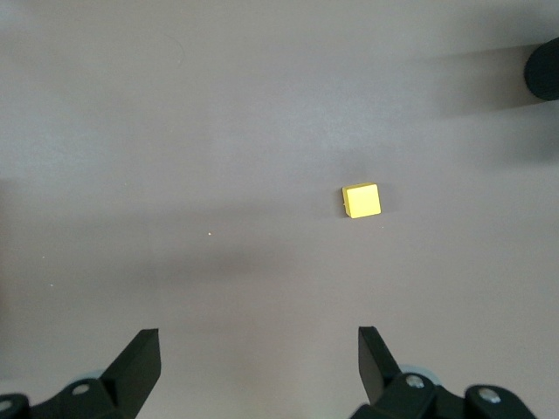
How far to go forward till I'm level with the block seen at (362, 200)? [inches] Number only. 15.2
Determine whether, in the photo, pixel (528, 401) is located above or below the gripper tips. below
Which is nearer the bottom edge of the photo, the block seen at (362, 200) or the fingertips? the fingertips
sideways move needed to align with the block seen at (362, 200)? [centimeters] right: 14.3
